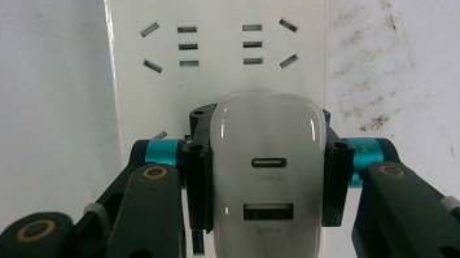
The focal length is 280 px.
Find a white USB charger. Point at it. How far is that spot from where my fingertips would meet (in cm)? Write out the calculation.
Where the fingertips would meet: pixel (256, 160), depth ≈ 11.2 cm
White USB charger: pixel (267, 183), depth ≈ 8.3 cm
Ahead = object depth − fingertip depth = 8.3 − 11.2 = -2.9 cm
Right of the fingertips ≈ 0.1 cm
Down from the fingertips ≈ 0.5 cm
Distance = √(ahead² + right² + down²) = √((-2.9)² + 0.1² + 0.5²) = 2.9 cm
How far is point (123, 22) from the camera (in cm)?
10.7
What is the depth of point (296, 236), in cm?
8.7
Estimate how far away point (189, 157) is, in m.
0.081
